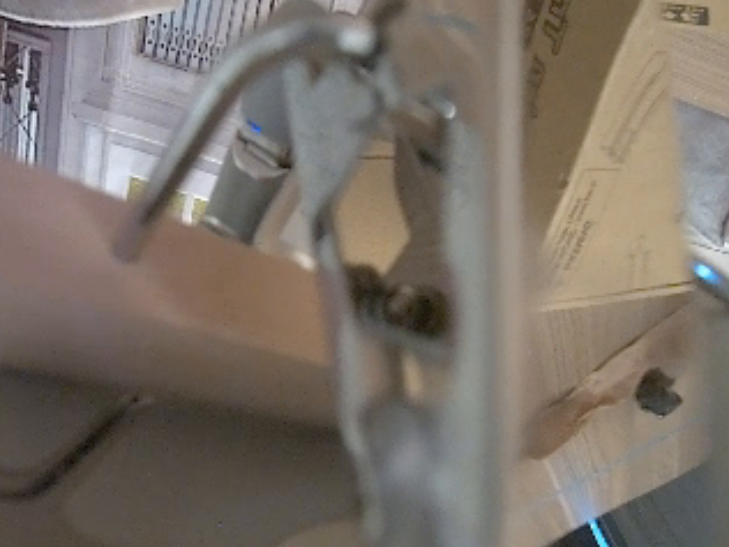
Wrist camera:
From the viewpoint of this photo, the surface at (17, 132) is 22.0 inches away.
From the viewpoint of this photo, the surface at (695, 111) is 20.6 inches away.
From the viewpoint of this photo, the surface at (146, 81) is 22.1 inches away.
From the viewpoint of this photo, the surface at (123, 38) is 21.7 inches away.
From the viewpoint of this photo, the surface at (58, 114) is 22.1 inches away.
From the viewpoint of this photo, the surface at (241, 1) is 21.5 inches away.
